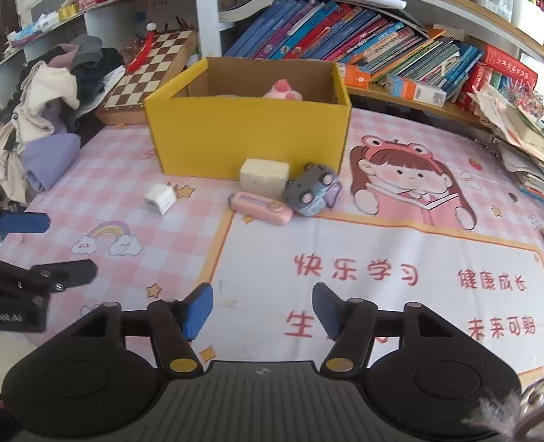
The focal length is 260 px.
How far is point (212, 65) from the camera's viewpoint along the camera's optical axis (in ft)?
1.373

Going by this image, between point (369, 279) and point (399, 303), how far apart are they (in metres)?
0.041

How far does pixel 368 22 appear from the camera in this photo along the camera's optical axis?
441mm

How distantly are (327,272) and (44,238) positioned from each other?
0.377m

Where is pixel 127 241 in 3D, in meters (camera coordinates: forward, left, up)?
(0.275, 0.166, -0.023)

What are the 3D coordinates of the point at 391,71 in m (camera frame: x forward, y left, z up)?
(0.517, -0.290, 0.358)

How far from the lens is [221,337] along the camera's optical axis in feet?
0.687

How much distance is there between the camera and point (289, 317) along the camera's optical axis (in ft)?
0.735

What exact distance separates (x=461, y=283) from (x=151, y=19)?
1.082 metres

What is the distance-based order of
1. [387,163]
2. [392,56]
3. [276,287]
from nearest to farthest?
[276,287] → [387,163] → [392,56]

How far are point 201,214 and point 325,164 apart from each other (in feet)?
0.516

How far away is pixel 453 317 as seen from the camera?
21.5cm

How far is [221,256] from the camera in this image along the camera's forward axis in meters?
0.266

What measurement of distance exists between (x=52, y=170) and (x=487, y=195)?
2.486 ft

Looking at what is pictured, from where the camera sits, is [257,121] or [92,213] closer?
[257,121]

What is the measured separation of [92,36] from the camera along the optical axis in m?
0.462

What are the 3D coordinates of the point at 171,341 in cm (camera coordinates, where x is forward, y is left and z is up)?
(6.4, 2.7, -3.3)

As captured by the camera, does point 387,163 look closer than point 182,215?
No

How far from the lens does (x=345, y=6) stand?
432 mm

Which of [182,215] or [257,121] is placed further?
[182,215]

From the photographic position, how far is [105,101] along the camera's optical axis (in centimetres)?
45.2

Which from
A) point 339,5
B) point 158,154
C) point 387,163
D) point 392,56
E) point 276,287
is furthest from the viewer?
point 392,56

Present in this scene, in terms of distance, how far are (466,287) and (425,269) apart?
0.198 ft
